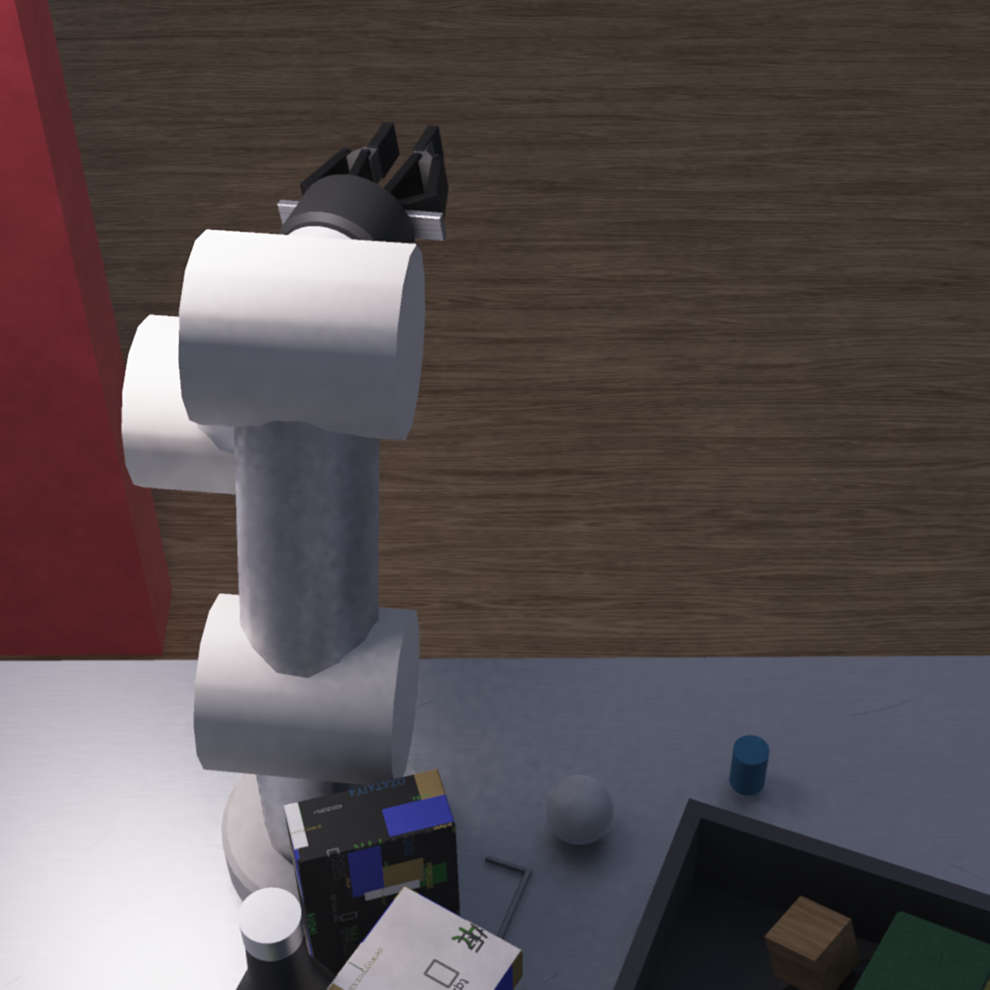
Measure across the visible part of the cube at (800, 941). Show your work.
Actual span ≈ 5.2 cm
Opposite edges: (772, 927), (853, 968)
Apparent span = √((853 − 772)² + (968 − 927)²) = 91 px
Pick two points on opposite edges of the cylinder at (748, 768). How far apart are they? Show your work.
Actual span ≈ 3.9 cm
Opposite edges: (745, 794), (753, 736)
Apparent span = √((753 − 745)² + (794 − 736)²) = 59 px
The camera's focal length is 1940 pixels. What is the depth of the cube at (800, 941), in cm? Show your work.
Depth = focal length × actual span ÷ apparent span = 1940 × 5.2 ÷ 91 = 110.9 cm
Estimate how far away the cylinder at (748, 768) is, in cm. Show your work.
Depth = focal length × actual span ÷ apparent span = 1940 × 3.9 ÷ 59 = 128.2 cm
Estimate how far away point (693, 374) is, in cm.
273.0
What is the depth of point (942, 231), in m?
2.933
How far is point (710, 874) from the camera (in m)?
1.184
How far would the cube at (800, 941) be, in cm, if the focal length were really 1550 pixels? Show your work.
Depth = focal length × actual span ÷ apparent span = 1550 × 5.2 ÷ 91 = 88.6 cm
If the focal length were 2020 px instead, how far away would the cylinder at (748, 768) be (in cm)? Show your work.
Depth = focal length × actual span ÷ apparent span = 2020 × 3.9 ÷ 59 = 133.5 cm
